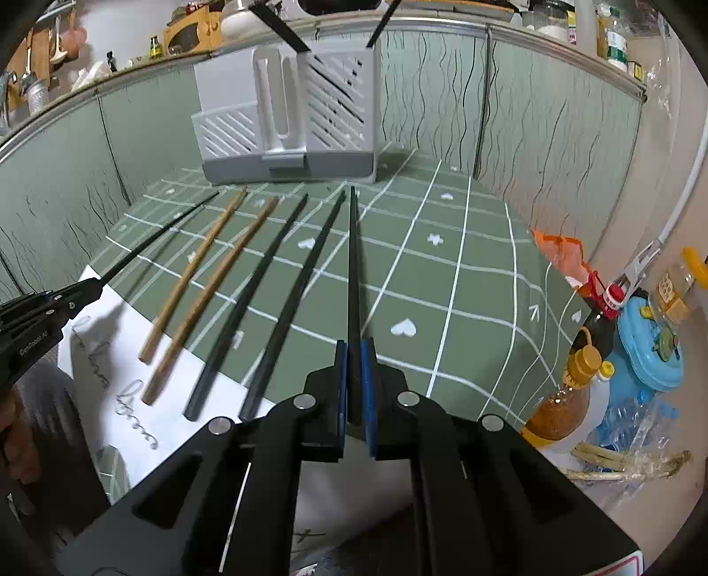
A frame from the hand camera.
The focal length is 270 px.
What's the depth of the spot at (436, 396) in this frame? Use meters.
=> 0.13 m.
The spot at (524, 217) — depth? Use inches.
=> 25 in.
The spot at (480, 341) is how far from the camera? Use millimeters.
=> 154 mm.
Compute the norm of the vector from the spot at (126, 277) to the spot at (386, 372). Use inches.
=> 10 in.
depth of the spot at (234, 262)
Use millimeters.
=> 212 mm.
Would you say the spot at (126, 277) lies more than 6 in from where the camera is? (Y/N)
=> Y.
